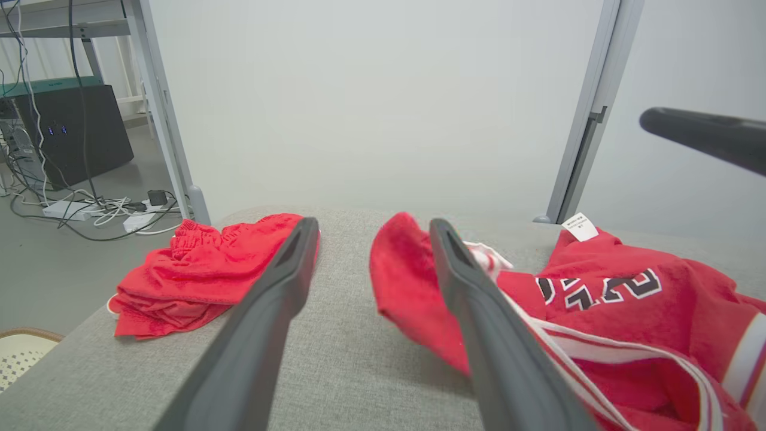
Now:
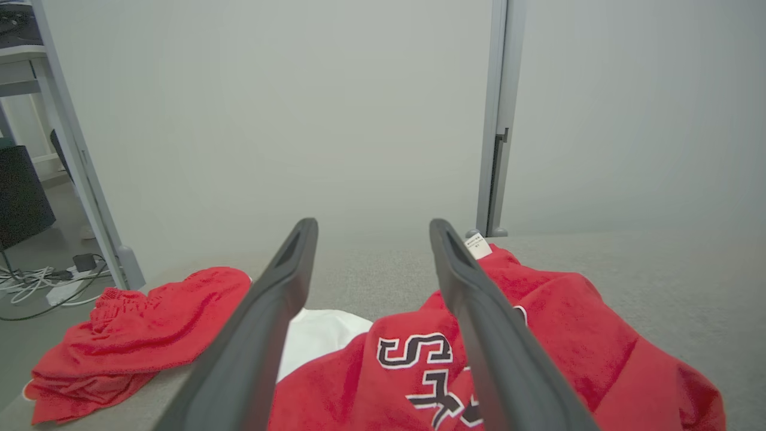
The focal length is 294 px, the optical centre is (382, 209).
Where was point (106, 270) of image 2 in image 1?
[176, 207]
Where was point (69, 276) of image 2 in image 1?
[143, 208]
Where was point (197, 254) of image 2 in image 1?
[259, 202]
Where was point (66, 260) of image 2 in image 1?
[141, 194]
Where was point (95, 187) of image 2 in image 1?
[174, 127]
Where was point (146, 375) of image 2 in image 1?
[221, 307]
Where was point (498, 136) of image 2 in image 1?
[592, 116]
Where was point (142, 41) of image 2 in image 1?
out of view
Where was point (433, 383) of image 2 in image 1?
hidden
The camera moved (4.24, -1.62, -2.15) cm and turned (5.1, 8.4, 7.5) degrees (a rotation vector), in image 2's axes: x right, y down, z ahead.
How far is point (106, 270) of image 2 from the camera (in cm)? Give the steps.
In image 1: (176, 207)
Lens distortion: too large to triangulate
Estimated depth ≈ 111.6 cm
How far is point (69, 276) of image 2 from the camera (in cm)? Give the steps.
In image 1: (143, 208)
Lens distortion: too large to triangulate
Estimated depth ≈ 105.4 cm
